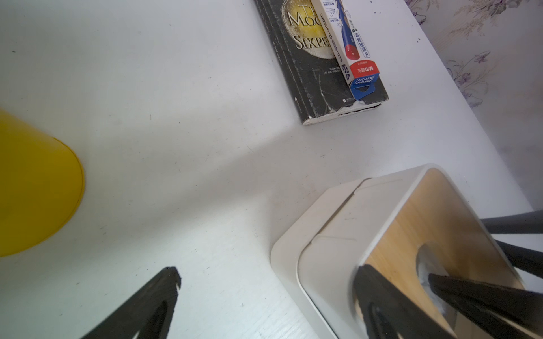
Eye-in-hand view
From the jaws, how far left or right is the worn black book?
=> Right: 75 mm
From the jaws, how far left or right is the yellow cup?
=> Left: 141 mm
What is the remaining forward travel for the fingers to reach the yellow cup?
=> 41 mm
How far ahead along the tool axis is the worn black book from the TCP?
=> 196 mm
